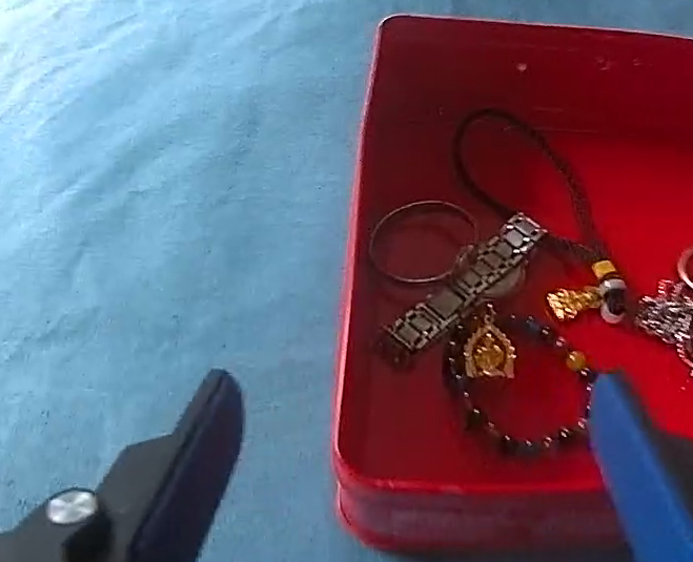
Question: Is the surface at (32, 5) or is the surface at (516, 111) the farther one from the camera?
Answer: the surface at (32, 5)

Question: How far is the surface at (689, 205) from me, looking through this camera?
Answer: 30.1cm

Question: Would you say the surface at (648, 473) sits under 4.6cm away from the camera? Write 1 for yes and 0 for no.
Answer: 0

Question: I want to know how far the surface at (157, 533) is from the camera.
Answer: 7.7cm

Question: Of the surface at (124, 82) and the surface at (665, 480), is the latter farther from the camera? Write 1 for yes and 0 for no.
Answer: 0

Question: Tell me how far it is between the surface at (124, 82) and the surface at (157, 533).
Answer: 36.0cm

